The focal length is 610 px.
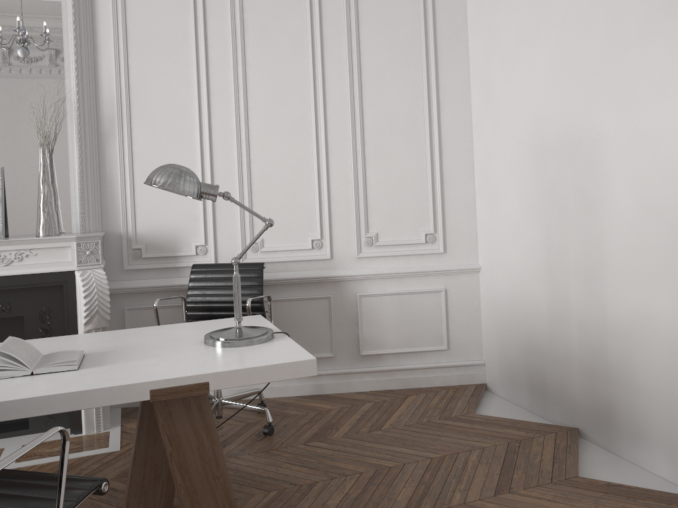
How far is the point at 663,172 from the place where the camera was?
265cm

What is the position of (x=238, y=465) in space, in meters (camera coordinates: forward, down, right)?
(3.10, 1.03, -0.49)

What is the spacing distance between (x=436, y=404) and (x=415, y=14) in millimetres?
2521

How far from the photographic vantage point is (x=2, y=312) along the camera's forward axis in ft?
11.6

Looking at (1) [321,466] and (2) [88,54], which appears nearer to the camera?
(1) [321,466]

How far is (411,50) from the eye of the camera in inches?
157

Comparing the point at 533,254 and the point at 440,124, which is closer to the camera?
the point at 533,254

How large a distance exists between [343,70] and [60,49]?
180cm

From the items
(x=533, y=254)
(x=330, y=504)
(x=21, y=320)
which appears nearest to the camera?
(x=330, y=504)

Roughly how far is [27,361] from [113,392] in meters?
0.40

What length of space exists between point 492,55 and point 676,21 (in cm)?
137

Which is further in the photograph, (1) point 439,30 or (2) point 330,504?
(1) point 439,30

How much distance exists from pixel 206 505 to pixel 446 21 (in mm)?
3248

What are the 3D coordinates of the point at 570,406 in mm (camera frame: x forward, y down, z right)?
(3395, 819, 1255)

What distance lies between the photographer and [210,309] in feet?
12.2

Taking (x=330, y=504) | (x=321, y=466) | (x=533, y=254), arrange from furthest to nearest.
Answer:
(x=533, y=254)
(x=321, y=466)
(x=330, y=504)

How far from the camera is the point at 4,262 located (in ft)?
11.2

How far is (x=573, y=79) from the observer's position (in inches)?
122

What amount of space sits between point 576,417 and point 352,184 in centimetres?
190

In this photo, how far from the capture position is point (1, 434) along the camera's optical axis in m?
3.59

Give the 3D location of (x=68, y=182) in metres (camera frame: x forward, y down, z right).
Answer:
(3.83, -0.45, -1.71)

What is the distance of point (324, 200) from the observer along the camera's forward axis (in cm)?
403

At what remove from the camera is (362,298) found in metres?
4.10
